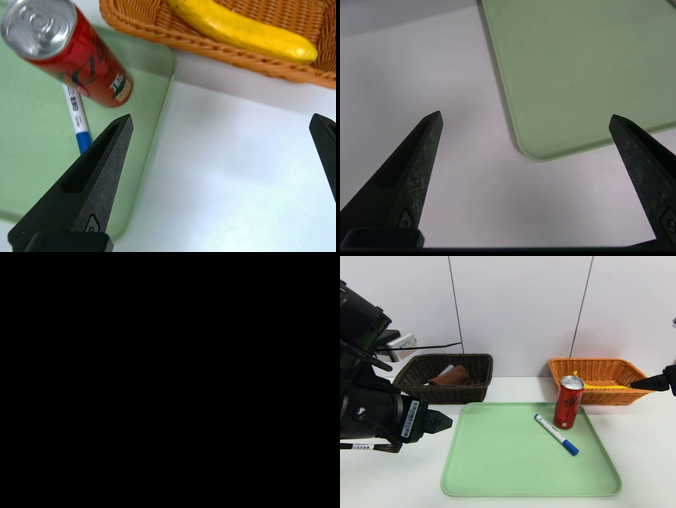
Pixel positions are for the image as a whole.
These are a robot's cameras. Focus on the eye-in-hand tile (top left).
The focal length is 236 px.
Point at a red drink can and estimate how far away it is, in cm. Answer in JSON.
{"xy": [90, 65], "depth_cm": 19.9}
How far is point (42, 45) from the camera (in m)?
0.165
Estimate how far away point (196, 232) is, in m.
0.290
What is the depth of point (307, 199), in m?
0.300
